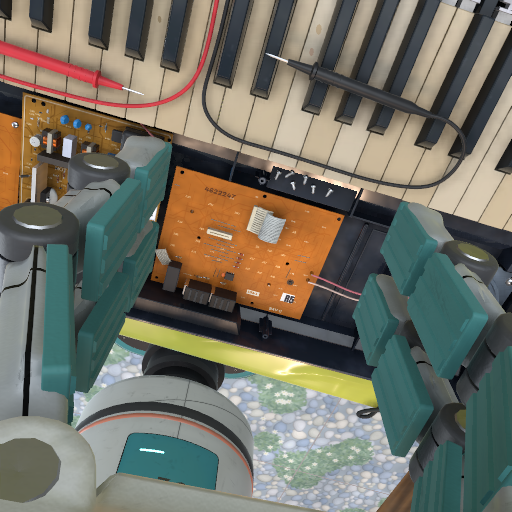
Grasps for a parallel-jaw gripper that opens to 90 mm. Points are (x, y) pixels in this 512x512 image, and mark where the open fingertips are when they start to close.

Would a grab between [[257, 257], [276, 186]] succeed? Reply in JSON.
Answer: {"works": true}

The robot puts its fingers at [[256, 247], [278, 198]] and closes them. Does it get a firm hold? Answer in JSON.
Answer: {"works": true}

